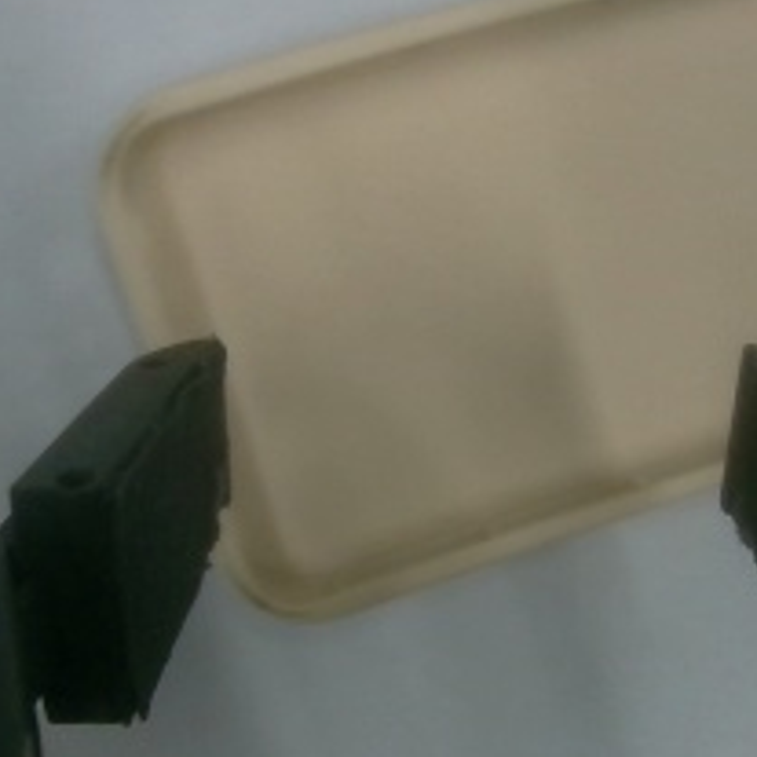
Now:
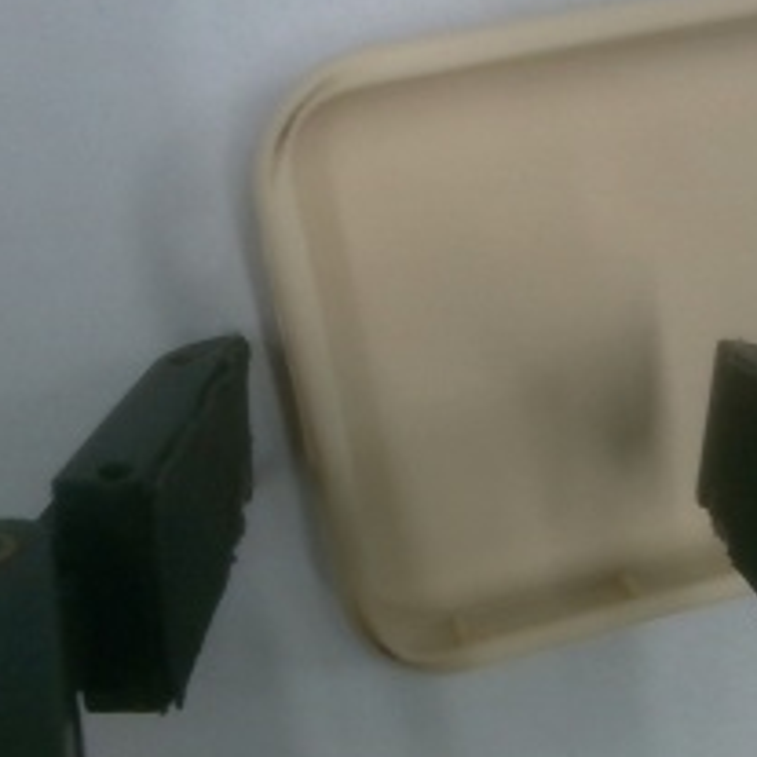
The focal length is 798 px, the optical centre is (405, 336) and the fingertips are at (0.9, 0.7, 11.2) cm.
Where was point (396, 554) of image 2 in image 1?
[268, 521]
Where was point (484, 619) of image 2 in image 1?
[354, 572]
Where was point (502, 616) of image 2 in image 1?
[370, 567]
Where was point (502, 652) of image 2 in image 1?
[368, 599]
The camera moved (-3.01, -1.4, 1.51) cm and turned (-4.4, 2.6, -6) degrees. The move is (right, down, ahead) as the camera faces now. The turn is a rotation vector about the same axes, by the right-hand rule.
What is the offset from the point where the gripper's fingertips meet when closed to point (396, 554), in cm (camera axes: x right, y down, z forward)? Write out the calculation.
In image 1: (268, 521)
Lens distortion: small
Without the rotation = (268, 521) rotated by (4.4, -2.6, 6) degrees = (217, 442)
Disparity in x = 217 - 396 = -179 px
Pixels from centre = 217 - 405 = -188 px
Depth = (focal length * move right - pixels from centre * move ahead) / disparity = (798 * (-3.01) - (-188) * 1.51) / (-179) = (-2401.98 - (-283.88)) / (-179) = -2118.1 / (-179) = 11.8 cm
Right of the camera = (x - centre x) * depth / focal length = (396 - 405) * 11.8 / 798 = -0.1 cm
Down from the camera = (y - centre y) * depth / focal length = (554 - 336) * 11.8 / 798 = 3.2 cm
Offset = (right, down, depth) - fingertips = (-0.1, 3.2, 11.8) - (0.9, 0.7, 11.2) = (-1.0, 2.5, 0.6) cm
Between the fingers? no
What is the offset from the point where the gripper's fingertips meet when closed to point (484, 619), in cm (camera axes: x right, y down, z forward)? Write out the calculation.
In image 1: (354, 572)
Lens distortion: small
Without the rotation = (354, 572) rotated by (4.4, -2.6, 6) degrees = (298, 499)
Disparity in x = 298 - 484 = -186 px
Pixels from centre = 298 - 405 = -107 px
Depth = (focal length * move right - pixels from centre * move ahead) / disparity = (798 * (-3.01) - (-107) * 1.51) / (-186) = (-2401.98 - (-161.57)) / (-186) = -2240.41 / (-186) = 12.0 cm
Right of the camera = (x - centre x) * depth / focal length = (484 - 405) * 12.0 / 798 = 1.2 cm
Down from the camera = (y - centre y) * depth / focal length = (619 - 336) * 12.0 / 798 = 4.3 cm
Offset = (right, down, depth) - fingertips = (1.2, 4.3, 12.0) - (0.9, 0.7, 11.2) = (0.3, 3.6, 0.8) cm
Between the fingers? no
